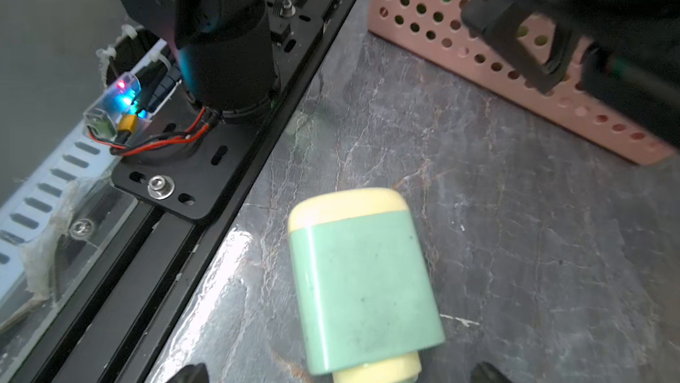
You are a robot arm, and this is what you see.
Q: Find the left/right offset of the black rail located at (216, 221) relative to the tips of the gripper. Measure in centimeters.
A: Left by 8.2cm
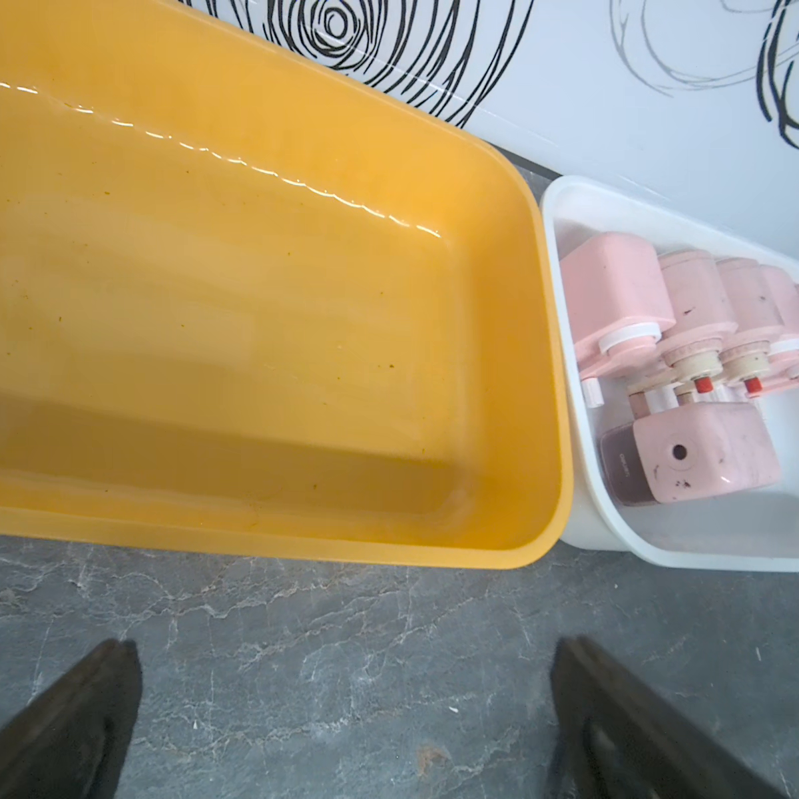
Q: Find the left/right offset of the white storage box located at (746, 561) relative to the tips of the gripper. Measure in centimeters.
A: Right by 23.4cm
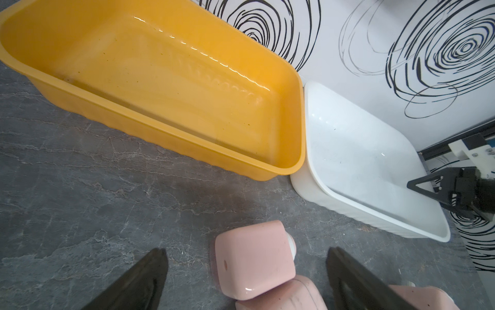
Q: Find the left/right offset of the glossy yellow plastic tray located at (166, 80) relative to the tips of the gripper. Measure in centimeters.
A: Left by 13.3cm
